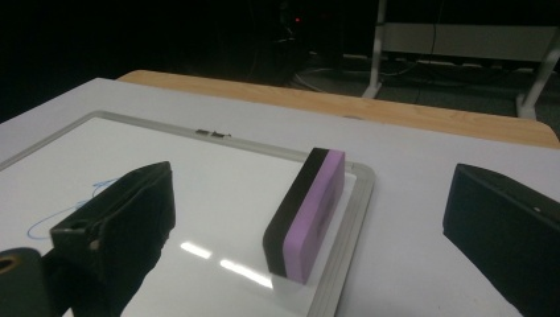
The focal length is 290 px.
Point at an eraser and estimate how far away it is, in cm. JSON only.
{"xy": [297, 226], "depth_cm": 19.4}
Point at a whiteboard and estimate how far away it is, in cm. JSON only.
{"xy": [210, 280], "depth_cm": 22.4}
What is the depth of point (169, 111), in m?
0.46
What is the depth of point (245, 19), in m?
1.66
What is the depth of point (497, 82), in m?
1.71
